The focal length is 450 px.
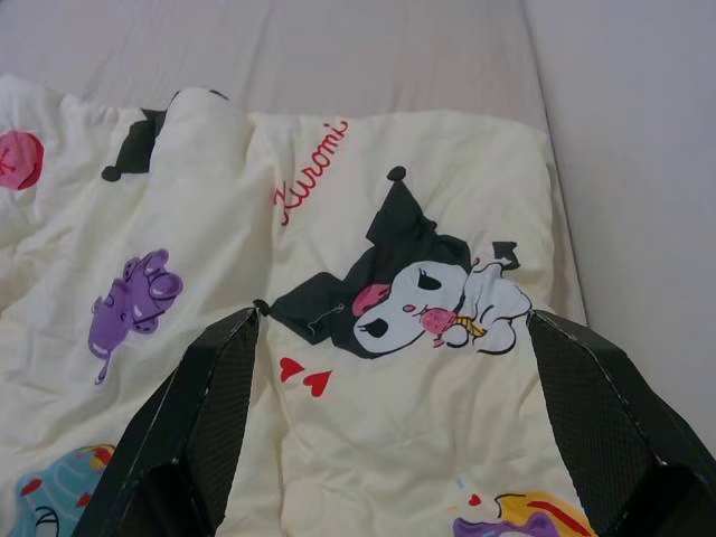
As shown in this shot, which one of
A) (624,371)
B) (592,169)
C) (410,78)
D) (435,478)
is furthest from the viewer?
(410,78)

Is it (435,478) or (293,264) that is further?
(293,264)

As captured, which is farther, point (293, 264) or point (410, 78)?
point (410, 78)

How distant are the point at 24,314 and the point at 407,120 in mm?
416

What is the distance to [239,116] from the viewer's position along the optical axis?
1.671ft

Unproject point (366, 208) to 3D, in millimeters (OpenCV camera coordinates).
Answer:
(7, -54, 445)

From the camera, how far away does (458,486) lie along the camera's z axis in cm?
30.8

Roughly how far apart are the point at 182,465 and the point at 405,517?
29.8 cm

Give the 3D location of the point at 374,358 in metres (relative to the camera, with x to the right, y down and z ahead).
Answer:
(0.012, 0.072, 0.352)

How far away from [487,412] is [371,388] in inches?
3.25

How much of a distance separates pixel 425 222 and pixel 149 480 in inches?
15.15

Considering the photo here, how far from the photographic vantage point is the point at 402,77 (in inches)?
24.85

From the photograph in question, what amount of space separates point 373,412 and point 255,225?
0.204m

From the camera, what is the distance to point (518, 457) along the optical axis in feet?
0.993

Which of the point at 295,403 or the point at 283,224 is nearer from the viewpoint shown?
the point at 295,403

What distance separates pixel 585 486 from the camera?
0.282ft

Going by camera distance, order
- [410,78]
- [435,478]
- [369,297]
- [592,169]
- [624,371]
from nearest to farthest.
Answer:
[624,371]
[435,478]
[369,297]
[592,169]
[410,78]

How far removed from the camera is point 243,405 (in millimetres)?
99

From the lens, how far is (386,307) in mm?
378

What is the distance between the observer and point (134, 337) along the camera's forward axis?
362 mm

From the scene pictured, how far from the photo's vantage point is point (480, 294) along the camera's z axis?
1.170ft

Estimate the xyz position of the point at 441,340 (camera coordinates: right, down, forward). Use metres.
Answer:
(0.061, 0.056, 0.340)

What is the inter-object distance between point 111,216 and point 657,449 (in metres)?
0.505
